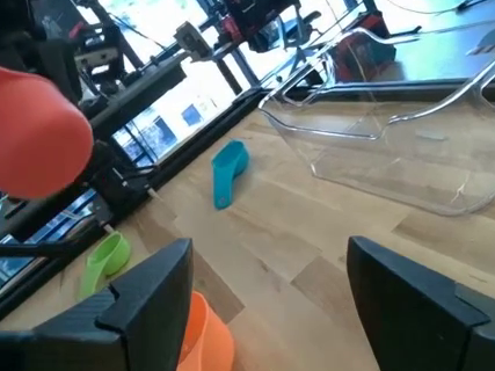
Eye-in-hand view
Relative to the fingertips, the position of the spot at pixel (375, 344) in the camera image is lower.
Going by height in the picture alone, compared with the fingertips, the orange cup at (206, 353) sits lower.
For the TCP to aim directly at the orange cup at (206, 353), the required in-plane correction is 3.4cm left and 15.7cm down.
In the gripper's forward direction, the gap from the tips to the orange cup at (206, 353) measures 12.1cm.
